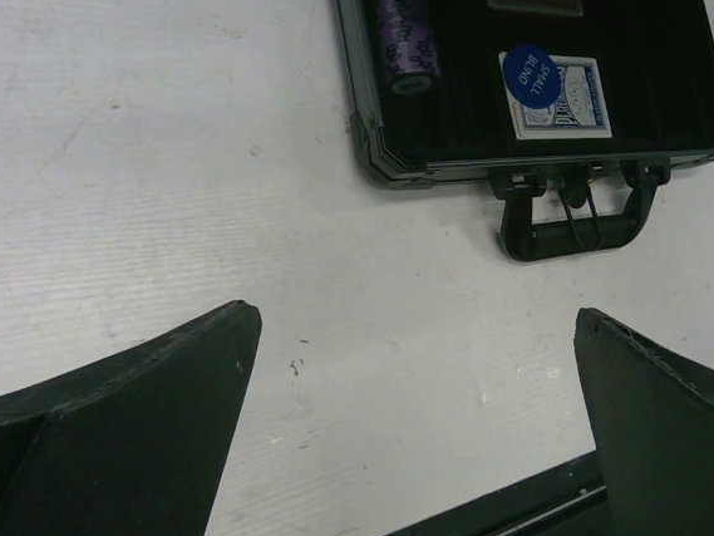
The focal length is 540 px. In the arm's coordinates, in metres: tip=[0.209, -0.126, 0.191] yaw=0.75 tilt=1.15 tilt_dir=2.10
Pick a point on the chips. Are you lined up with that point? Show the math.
Chips: at (397, 11)
Spot straight below the gripper: (281, 344)
Offset right in the picture ≈ 0.047 m
Offset up in the picture ≈ 0.201 m
Picture right, in the arm's axes = (cos(yaw), sin(yaw)) = (cos(0.75), sin(0.75)) = (0.732, 0.682)
Picture up, in the arm's axes = (-sin(yaw), cos(yaw)) = (-0.682, 0.732)
Move = offset right × picture right + offset up × picture up = 0.047 × (0.732, 0.682) + 0.201 × (-0.682, 0.732) = (-0.103, 0.179) m
New position = tip + move = (0.209, -0.126) + (-0.103, 0.179) = (0.106, 0.053) m
Distance to move = √((-0.103)² + 0.179²) = 0.207 m
Lined up (within 0.02 m)? 0.207 ≥ 0.02, so no
